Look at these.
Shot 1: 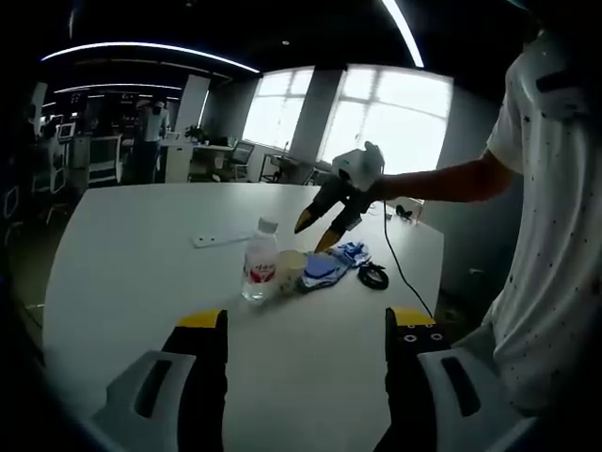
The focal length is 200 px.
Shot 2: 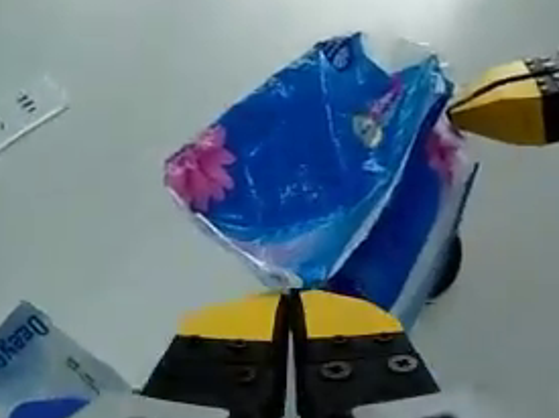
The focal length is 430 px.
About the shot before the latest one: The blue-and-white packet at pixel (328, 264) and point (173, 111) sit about 642cm from each other.
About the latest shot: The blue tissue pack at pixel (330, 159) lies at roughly 16cm from the camera.
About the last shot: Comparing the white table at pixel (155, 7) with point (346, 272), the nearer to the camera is point (346, 272).
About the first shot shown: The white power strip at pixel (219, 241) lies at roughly 53cm from the camera.
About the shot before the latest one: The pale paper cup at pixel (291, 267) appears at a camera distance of 39cm.
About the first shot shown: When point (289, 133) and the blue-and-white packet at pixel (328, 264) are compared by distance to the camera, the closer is the blue-and-white packet at pixel (328, 264).
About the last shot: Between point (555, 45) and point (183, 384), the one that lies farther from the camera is point (555, 45).
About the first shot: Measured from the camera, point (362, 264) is 62cm away.
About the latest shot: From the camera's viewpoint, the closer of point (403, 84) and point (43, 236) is point (403, 84).
